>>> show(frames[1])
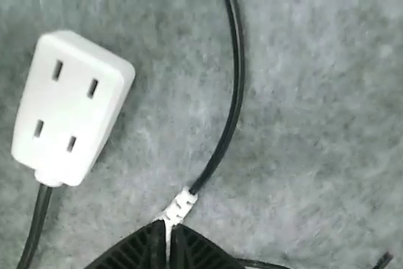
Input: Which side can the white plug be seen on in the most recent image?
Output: Left
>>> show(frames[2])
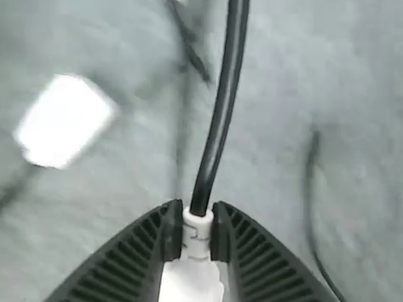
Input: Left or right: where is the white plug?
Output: Left
